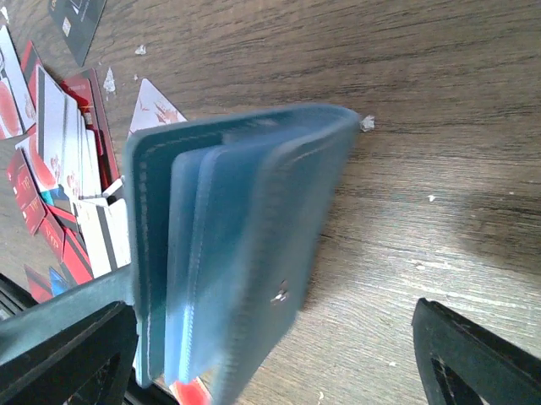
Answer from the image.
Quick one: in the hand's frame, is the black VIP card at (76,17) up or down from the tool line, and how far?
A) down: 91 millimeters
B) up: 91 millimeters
B) up: 91 millimeters
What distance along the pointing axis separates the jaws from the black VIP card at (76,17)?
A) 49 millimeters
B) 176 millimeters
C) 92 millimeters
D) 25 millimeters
B) 176 millimeters
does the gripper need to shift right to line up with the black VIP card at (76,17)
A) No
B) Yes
A) No
